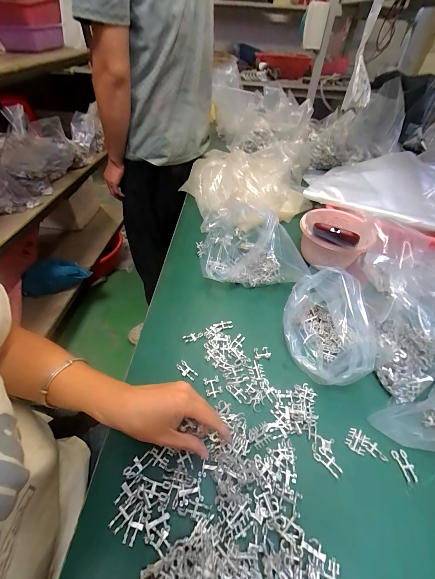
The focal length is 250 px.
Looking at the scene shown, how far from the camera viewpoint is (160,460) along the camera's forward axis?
0.30 meters

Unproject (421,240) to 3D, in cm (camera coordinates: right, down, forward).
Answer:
(41.4, -9.9, 51.4)

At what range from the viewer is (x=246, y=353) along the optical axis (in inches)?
16.01

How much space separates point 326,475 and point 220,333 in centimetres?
23.1

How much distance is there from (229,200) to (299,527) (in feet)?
1.94

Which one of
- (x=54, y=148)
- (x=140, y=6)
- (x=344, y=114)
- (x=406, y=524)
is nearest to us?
(x=406, y=524)

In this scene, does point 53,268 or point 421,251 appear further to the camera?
point 53,268

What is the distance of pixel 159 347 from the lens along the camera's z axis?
40.4 cm

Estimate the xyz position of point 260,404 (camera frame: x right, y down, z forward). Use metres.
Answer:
(0.060, 0.160, 0.353)

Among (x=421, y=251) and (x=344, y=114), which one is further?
(x=344, y=114)

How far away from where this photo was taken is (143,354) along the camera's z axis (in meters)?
0.40

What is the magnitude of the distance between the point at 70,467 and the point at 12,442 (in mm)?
197

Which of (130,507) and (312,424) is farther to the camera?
(312,424)

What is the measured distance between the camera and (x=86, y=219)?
4.798 feet

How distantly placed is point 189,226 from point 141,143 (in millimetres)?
327

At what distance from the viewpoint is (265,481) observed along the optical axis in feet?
0.96

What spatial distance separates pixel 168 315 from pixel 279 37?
1.95m

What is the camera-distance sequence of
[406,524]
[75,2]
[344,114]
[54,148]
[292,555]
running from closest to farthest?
[292,555]
[406,524]
[75,2]
[344,114]
[54,148]

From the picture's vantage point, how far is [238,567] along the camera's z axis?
0.24 meters

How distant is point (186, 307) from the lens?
0.46 m

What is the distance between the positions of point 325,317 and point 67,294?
1.08 m

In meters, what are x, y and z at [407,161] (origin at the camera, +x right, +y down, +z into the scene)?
(0.482, -0.327, 0.643)

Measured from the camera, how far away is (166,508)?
0.890 feet
